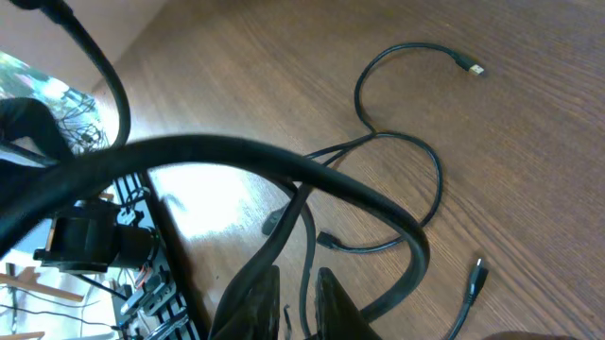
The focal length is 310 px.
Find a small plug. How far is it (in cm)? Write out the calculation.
Location: (477, 277)
Edge pixels: (467, 302), (483, 261)
Size in the image = sqrt((483 - 467)^2 + (302 - 261)^2) = 44 px
Real size ≈ 4.3 cm
Depth = focal length * real size / size in the image = 310 * 4.3 / 44 = 30.3 cm
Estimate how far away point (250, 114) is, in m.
0.509
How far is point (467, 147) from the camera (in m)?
0.340
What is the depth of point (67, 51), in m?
0.725
